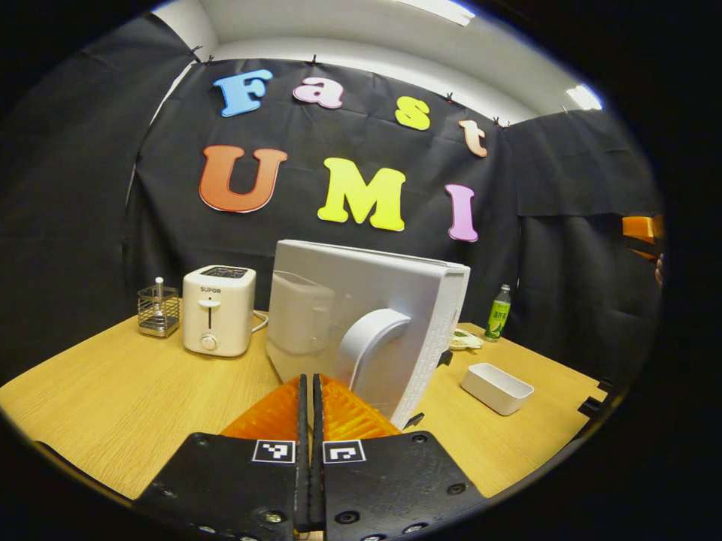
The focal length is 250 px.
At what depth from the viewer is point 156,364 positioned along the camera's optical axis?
0.25 metres

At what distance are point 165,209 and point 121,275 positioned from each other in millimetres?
313

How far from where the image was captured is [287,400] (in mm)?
101

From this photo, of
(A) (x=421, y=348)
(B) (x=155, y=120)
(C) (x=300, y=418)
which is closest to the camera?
(C) (x=300, y=418)

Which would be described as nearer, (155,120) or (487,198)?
(155,120)

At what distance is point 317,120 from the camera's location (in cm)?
76.7

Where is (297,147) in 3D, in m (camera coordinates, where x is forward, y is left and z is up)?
(0.751, 0.210, 0.514)

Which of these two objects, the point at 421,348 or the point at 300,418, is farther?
the point at 421,348

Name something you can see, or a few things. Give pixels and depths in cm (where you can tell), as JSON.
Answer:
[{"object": "wire basket", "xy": [158, 309]}, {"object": "white toaster", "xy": [218, 309], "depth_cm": 33.0}]

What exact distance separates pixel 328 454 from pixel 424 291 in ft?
0.34

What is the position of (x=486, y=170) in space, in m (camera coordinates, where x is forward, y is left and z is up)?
(1.003, -0.668, 0.563)

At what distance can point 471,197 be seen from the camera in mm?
972

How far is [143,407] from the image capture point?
0.488 ft

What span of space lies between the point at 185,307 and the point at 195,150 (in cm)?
70.0

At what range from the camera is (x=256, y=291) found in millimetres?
728

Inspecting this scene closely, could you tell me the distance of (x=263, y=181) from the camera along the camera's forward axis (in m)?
0.72

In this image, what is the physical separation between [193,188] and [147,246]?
0.28 m

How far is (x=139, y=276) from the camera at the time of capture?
1.872ft
